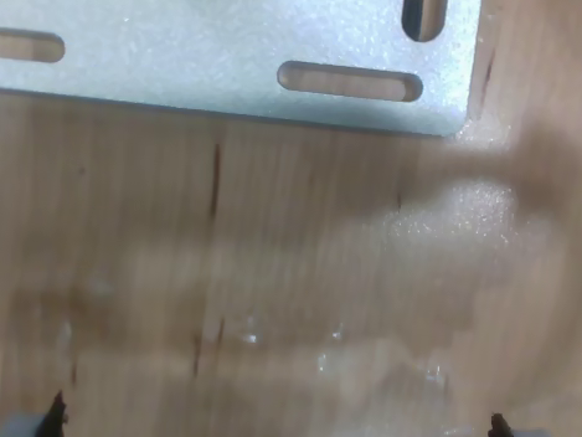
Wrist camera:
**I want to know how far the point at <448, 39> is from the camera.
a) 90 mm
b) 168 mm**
b) 168 mm

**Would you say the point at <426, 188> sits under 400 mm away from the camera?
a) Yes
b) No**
a) Yes

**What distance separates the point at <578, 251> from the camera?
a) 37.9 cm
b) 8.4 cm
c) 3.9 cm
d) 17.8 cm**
d) 17.8 cm

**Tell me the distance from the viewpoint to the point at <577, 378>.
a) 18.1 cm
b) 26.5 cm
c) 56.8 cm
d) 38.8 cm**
a) 18.1 cm

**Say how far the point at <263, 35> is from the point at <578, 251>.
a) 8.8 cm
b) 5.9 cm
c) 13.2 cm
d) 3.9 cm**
a) 8.8 cm

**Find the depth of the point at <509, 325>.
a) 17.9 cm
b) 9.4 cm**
a) 17.9 cm

